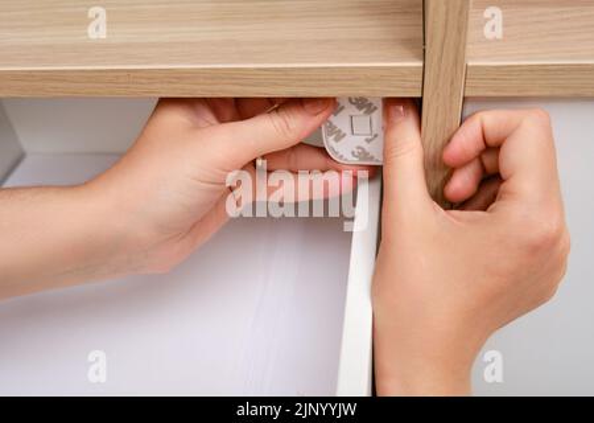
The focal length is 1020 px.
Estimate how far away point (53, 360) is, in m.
0.59
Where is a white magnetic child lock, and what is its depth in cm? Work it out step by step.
Location: (355, 131)
Edges: (351, 163), (359, 97)
Size in pixels = √((359 − 351)² + (163 − 97)²) = 66 px
Real size ≈ 3.5 cm
Distance = focal length × real size / size in pixels = 1020 × 3.5 / 66 = 54.1 cm
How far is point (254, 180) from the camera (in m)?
0.60
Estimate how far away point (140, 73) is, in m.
0.50
